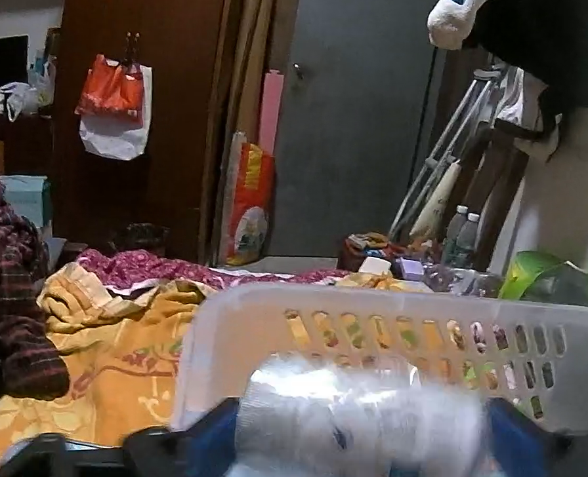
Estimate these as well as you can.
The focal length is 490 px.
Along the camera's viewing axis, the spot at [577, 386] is 28 centimeters out.
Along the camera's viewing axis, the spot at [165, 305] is 99 centimeters out.
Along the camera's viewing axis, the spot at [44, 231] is 218 centimeters out.
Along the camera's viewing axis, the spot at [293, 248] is 268 centimeters out.
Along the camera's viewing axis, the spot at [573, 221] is 115 centimeters out.
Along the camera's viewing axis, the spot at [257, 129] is 255 centimeters out.
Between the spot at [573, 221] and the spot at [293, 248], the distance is 170 centimeters.
